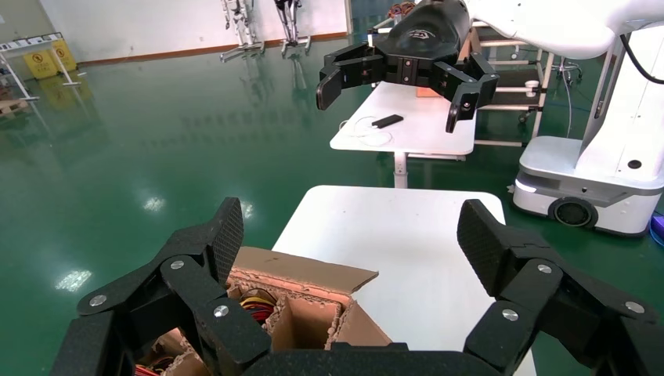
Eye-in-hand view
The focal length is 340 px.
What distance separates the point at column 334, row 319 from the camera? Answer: Close to 39.9 centimeters.
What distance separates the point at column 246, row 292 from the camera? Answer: Close to 46.6 centimeters.
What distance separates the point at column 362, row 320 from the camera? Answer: Close to 40.7 centimeters.
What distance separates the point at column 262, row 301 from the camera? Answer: Close to 45.7 centimeters.
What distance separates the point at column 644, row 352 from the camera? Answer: Close to 7.9 centimeters.
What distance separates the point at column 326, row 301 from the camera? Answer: Close to 41.8 centimeters.
